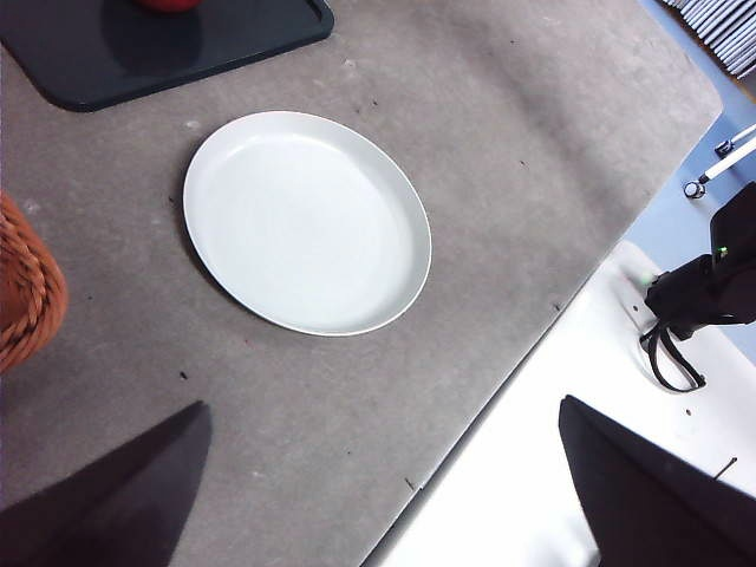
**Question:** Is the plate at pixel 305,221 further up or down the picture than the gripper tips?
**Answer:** Up

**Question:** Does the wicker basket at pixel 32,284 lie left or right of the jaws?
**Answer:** Left

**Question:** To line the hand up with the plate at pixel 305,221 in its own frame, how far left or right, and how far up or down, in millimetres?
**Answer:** 63 millimeters left, 26 millimeters down

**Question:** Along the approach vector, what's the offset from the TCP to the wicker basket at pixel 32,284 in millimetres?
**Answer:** ~128 millimeters

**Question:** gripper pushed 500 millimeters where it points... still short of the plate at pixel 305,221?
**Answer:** No

